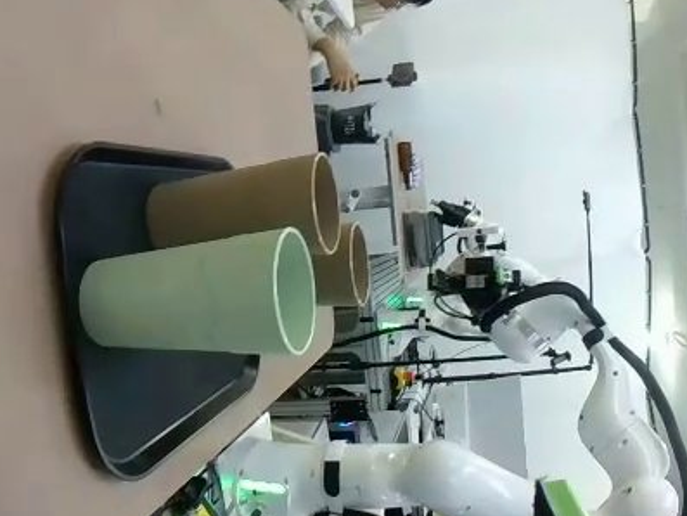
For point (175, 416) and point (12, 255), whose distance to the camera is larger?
Point (175, 416).
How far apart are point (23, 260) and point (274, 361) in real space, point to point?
50.2 centimetres.
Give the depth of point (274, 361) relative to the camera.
84.5 centimetres.
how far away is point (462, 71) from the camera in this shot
336.4 centimetres.
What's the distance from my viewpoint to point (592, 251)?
338.1 centimetres.
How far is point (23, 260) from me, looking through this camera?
37.6 centimetres.
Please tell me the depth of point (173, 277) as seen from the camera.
40.4 centimetres.
